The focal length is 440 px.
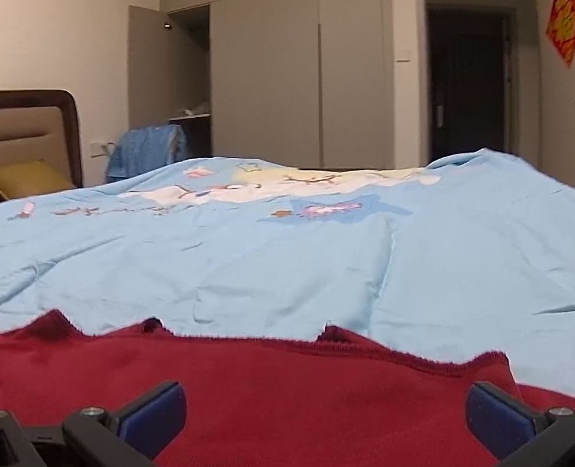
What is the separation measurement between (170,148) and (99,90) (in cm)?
67.3

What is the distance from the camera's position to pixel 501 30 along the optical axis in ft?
12.23

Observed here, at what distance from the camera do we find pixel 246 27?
2.98 meters

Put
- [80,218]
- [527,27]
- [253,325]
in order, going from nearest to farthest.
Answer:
[253,325], [80,218], [527,27]

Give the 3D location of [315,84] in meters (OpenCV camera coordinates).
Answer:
(0.176, -1.030, 2.902)

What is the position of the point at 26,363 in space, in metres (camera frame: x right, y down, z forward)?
(-0.200, 0.091, 0.279)

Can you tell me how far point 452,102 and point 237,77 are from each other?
2237mm

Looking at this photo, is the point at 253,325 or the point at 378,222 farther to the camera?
the point at 378,222

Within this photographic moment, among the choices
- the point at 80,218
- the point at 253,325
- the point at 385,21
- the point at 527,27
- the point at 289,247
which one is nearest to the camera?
the point at 253,325

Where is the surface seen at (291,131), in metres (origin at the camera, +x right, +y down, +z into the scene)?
(0.022, -0.712, 3.017)

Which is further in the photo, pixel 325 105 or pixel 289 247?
pixel 325 105

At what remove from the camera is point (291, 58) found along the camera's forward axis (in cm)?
291.5

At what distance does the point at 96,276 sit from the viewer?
0.52 metres

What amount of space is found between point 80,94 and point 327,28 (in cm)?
169.7

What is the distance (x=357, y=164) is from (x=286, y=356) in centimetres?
275.1

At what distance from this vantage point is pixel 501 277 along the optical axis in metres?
0.41

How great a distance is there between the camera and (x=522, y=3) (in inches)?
128.56

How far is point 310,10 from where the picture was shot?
9.219ft

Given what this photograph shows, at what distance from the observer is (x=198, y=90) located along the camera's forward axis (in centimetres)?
372.9

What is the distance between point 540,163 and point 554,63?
0.78 metres

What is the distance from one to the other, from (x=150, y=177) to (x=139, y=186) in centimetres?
11.2

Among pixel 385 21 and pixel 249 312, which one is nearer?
pixel 249 312

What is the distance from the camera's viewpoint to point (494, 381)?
22.9 cm
